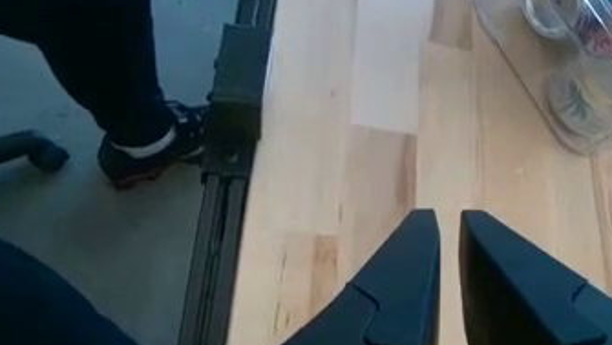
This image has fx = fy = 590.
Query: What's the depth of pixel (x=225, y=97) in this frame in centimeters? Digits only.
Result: 29.0
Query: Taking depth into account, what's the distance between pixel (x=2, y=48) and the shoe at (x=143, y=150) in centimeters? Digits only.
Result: 37.5
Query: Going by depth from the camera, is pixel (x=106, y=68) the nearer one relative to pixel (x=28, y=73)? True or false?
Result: true
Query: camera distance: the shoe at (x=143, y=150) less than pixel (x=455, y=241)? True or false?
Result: false
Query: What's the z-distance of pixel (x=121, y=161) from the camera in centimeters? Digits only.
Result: 112.5
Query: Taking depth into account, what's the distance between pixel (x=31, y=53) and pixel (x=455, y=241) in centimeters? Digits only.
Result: 112.7
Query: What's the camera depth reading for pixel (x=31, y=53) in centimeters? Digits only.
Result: 124.2
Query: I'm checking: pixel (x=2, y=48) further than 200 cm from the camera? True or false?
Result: false
